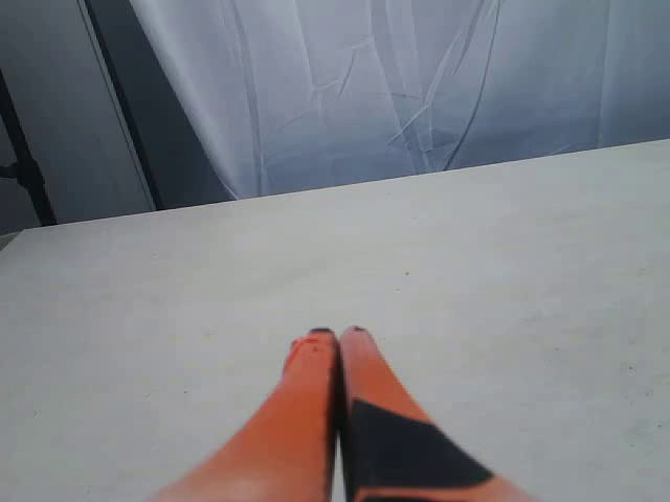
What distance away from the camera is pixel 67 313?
1.684ft

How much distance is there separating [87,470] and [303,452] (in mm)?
341

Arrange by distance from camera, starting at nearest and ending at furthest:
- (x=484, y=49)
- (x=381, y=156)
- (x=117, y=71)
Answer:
(x=484, y=49) < (x=381, y=156) < (x=117, y=71)

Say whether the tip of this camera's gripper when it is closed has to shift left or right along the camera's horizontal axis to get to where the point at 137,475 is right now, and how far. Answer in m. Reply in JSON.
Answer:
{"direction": "left", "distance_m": 0.127}

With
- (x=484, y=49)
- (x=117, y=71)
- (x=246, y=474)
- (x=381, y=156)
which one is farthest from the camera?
(x=117, y=71)

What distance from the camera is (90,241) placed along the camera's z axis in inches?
25.80

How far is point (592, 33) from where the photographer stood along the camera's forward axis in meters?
0.692

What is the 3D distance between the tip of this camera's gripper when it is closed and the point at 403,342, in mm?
299

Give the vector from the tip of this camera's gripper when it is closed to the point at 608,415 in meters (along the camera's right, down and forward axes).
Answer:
(0.170, 0.085, 0.205)

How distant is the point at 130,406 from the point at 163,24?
492 mm

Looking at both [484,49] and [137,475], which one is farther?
[484,49]

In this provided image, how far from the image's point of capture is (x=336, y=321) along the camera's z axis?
44.3 cm

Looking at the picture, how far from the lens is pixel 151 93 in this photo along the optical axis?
998mm

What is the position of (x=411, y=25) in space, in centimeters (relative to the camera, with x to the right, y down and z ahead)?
(10.4, -26.7, 68.5)

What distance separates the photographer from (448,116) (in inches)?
29.27

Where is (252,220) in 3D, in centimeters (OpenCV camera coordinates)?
(-10.1, -1.0, 64.1)

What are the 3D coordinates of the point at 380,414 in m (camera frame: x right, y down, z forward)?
(0.007, 0.029, 0.080)

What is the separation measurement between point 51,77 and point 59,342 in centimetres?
69.2

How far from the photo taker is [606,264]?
0.461m

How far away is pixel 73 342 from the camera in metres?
0.470

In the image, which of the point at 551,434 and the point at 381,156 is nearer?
the point at 551,434

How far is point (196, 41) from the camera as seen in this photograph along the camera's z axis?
683 mm

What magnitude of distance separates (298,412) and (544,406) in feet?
1.004

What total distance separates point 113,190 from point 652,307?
101.1 centimetres

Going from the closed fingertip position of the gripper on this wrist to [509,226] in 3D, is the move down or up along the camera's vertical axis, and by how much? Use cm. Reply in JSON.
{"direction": "up", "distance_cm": 3.3}

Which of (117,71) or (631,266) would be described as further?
(117,71)

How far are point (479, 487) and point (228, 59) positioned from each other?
2.310 ft
